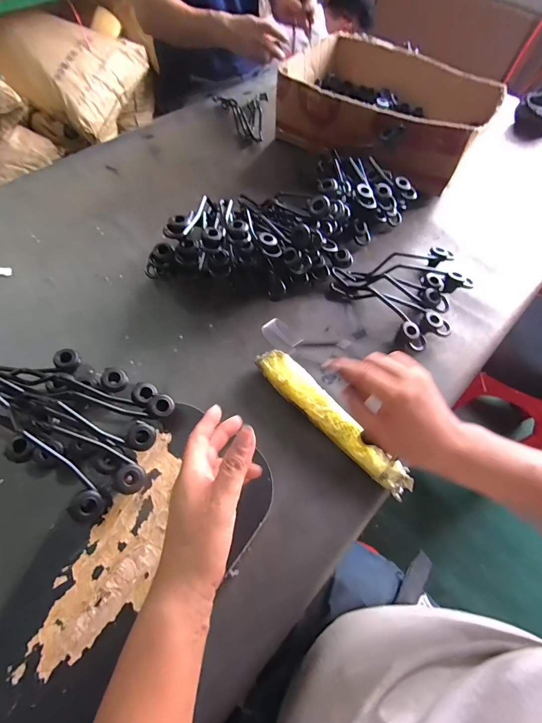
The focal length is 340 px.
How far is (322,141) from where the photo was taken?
0.738 metres

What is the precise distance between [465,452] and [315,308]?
12.53 inches

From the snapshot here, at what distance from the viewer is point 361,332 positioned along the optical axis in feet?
1.799

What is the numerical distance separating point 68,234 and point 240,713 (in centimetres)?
77.8

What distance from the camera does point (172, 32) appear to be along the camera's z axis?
83.9 cm

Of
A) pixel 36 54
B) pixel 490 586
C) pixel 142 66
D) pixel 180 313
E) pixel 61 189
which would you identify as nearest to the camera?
pixel 180 313

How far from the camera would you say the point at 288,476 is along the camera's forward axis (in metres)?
0.443

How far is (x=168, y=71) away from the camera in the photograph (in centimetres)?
102.8

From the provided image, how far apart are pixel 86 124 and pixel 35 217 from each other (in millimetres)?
1102

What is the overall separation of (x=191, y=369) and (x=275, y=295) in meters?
0.176

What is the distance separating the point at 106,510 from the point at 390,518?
96.3 centimetres

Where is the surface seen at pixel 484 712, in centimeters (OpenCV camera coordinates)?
(14.9, 24.4, 23.4)

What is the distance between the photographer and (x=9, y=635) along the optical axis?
0.329 metres

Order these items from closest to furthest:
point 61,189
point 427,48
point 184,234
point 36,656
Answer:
1. point 36,656
2. point 184,234
3. point 61,189
4. point 427,48

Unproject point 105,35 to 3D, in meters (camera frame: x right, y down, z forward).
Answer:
(-0.706, -1.391, 1.438)

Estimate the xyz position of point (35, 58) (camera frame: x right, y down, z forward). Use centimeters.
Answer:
(-93.0, -119.5, 132.7)

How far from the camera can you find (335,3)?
1402mm

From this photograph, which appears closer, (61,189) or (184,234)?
(184,234)

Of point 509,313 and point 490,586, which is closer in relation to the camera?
point 509,313

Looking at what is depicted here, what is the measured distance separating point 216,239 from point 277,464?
0.329 meters

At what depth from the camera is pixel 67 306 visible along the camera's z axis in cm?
55.6

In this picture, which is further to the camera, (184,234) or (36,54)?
(36,54)

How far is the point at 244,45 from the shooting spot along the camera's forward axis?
0.812m
